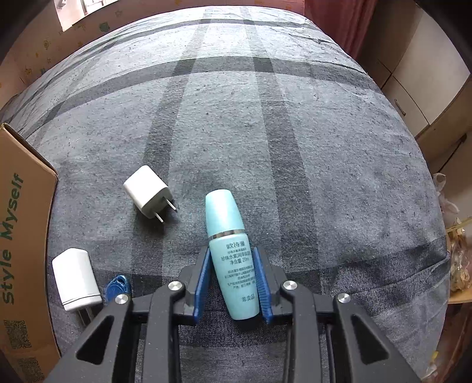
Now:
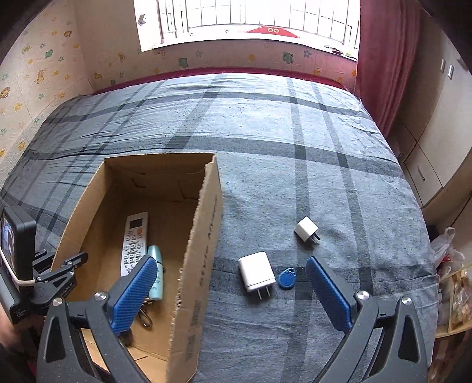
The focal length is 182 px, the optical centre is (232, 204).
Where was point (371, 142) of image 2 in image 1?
[321, 48]
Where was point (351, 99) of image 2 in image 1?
[295, 15]
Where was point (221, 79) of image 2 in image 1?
[128, 27]
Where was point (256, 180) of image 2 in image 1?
[101, 126]
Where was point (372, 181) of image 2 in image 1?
[322, 90]
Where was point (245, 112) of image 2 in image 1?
[134, 49]
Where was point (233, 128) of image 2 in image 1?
[109, 71]
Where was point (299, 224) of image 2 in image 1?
[126, 183]
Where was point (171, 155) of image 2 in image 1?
out of view
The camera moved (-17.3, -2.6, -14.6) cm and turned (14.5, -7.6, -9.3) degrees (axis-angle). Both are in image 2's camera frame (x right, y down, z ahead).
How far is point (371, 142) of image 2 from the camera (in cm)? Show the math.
Same point in image 1: (321, 48)
Lens distortion: too large to triangulate
Estimated depth ≈ 42.5 cm
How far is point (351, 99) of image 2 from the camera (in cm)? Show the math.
Same point in image 1: (295, 15)
Lens distortion: too large to triangulate
Estimated depth ≈ 57.2 cm
